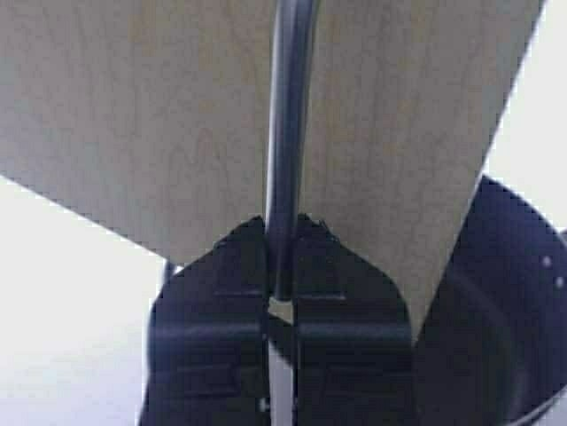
### distance camera the pot near x=509, y=302
(a) 51 centimeters
(b) 165 centimeters
(c) 296 centimeters
(d) 92 centimeters
(a)

### What's the straight distance from the pot near x=509, y=302 over to point x=501, y=322? (in centimetres) No need to be exact.
2 centimeters

### In this picture, how far from the camera is point x=507, y=286?
(a) 166 centimeters
(b) 51 centimeters
(c) 92 centimeters
(b)

### From this vantage point, how far off is point x=487, y=396?
(a) 24 centimeters
(b) 46 centimeters
(b)

